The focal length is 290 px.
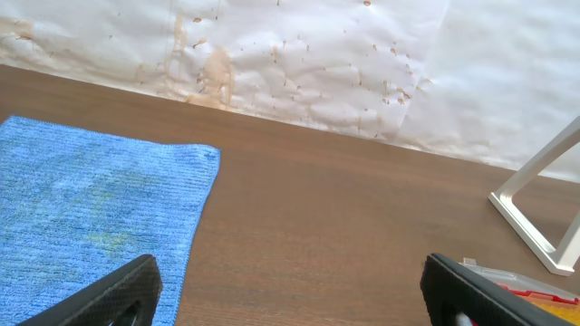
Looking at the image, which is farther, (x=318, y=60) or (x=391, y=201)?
(x=318, y=60)

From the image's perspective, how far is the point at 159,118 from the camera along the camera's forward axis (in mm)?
523

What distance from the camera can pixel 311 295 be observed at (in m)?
0.28

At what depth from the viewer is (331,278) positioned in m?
0.30

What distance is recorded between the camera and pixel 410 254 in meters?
0.36

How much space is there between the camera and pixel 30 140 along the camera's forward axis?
387 mm

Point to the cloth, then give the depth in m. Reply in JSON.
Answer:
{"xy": [82, 217], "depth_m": 0.300}

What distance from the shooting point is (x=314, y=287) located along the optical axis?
29.1cm

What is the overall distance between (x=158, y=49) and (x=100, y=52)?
0.12m

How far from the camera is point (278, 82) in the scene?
586 millimetres

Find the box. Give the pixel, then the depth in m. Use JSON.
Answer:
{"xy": [517, 275], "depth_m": 0.365}

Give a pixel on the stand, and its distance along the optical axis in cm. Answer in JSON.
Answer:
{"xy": [528, 231], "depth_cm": 43.6}

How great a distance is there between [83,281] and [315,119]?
0.48 m

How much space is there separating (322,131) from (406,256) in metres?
0.33

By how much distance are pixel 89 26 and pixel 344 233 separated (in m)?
0.59

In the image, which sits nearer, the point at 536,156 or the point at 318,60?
the point at 536,156

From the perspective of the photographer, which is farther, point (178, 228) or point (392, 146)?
point (392, 146)

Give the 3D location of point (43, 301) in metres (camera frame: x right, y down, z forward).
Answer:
(-0.187, 0.106, 0.226)

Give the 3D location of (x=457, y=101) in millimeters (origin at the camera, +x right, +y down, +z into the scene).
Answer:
(358, -129, 601)

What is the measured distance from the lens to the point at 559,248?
0.39m
